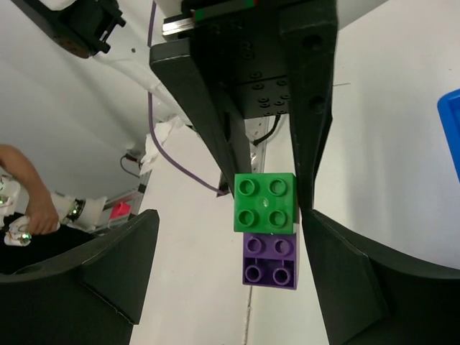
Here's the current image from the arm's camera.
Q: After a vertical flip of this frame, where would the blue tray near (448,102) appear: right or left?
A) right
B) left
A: A) right
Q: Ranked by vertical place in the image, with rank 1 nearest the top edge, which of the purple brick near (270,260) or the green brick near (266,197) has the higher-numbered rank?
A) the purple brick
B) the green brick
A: A) the purple brick
